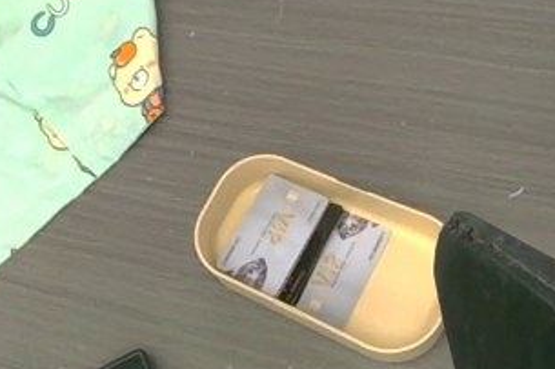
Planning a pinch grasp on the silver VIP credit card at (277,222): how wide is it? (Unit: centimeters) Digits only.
5.2
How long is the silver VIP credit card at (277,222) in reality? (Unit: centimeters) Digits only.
8.4
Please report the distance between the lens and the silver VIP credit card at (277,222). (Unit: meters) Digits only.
0.600
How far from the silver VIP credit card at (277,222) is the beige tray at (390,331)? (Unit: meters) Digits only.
0.115
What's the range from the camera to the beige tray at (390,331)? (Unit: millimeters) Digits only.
551
